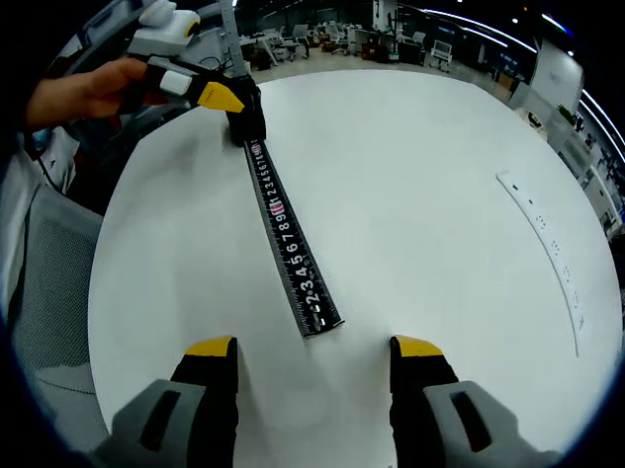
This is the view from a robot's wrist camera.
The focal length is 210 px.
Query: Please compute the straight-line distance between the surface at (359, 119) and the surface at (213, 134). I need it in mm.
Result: 220
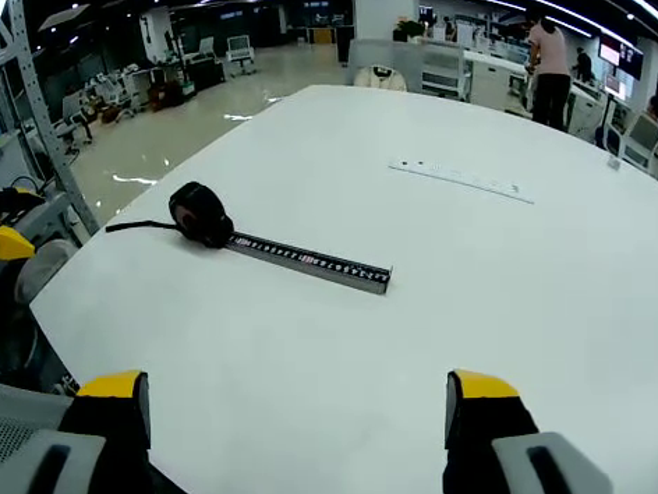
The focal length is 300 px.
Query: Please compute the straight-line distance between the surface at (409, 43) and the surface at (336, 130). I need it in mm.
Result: 1156
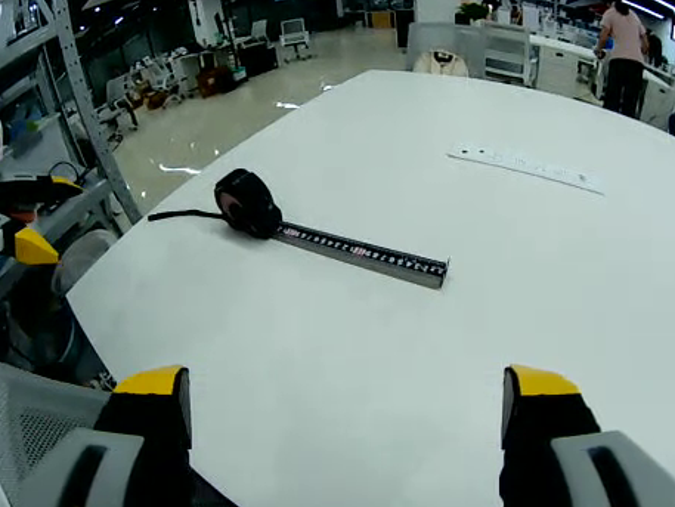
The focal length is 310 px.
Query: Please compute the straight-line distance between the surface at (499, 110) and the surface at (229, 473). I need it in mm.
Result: 861
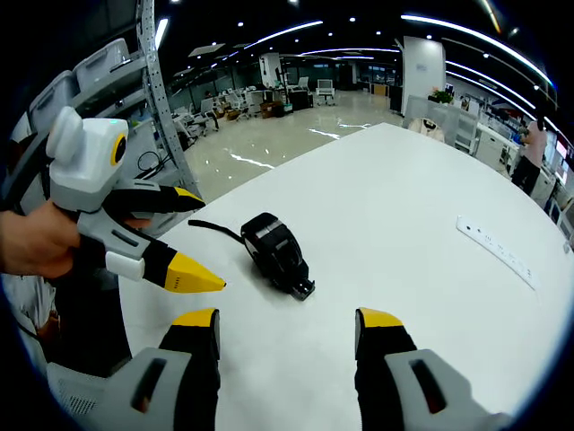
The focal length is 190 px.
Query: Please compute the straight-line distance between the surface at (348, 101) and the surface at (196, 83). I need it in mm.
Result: 4680
